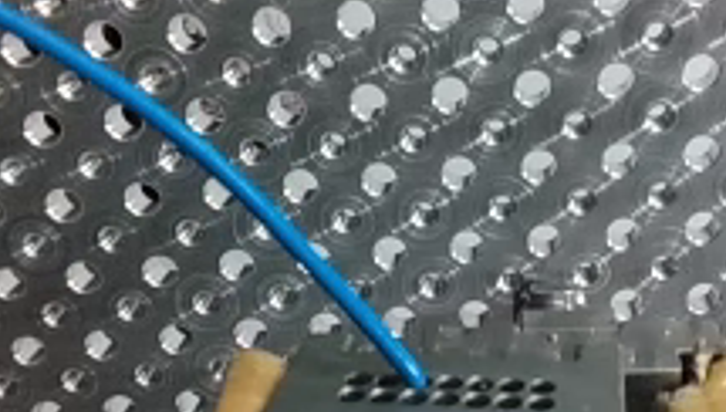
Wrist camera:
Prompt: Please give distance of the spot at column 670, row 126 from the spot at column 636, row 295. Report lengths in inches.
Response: That's roughly 1.8 inches.

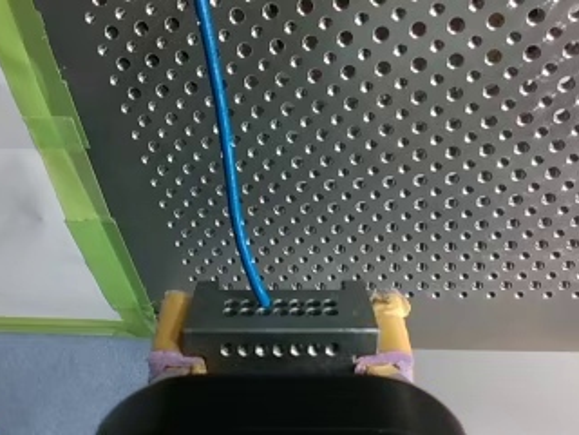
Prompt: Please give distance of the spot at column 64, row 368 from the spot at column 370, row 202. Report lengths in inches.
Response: That's roughly 16.0 inches.

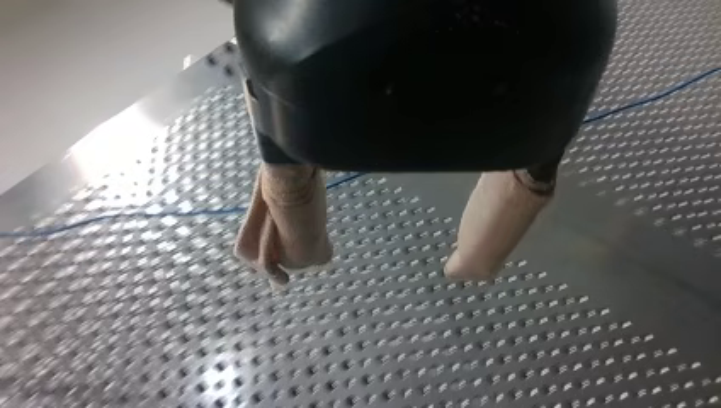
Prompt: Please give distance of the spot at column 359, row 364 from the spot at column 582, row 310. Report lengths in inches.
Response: That's roughly 7.9 inches.

